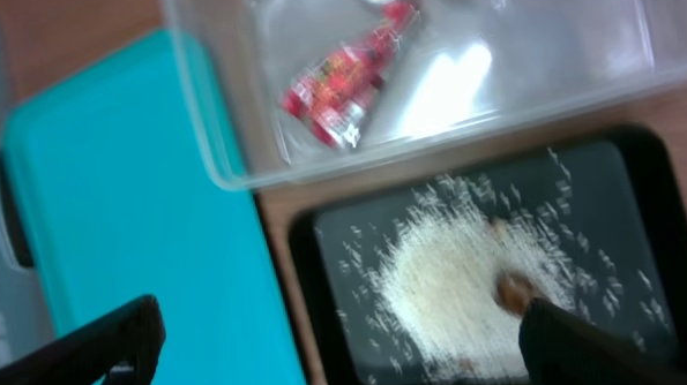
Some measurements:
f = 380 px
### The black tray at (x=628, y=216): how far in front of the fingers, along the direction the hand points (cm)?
Roughly 16.4 cm

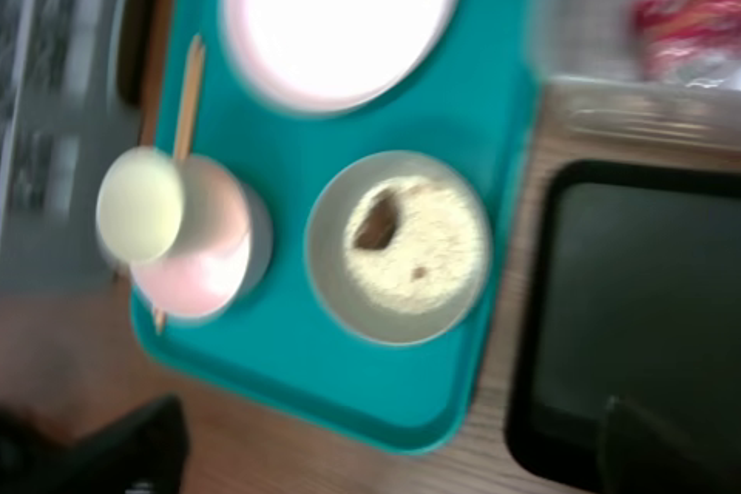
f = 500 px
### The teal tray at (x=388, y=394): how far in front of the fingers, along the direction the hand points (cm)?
Roughly 21.3 cm

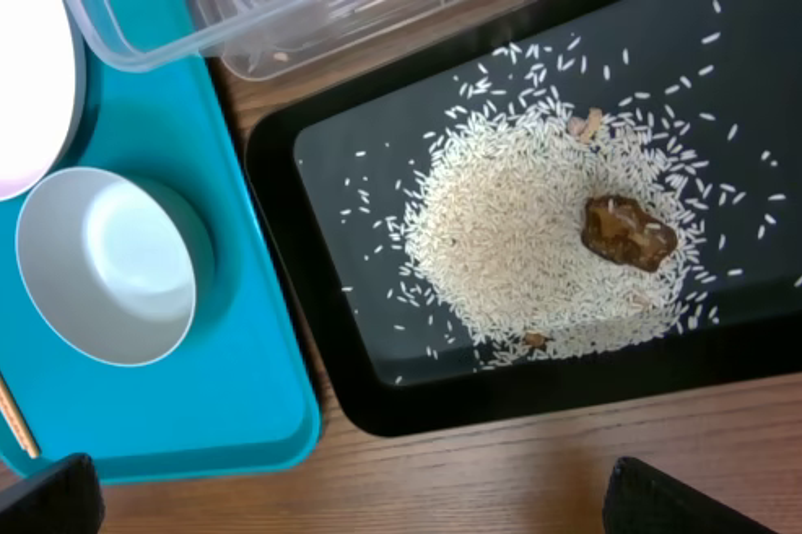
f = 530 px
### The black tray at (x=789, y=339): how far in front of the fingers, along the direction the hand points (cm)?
Roughly 14.8 cm

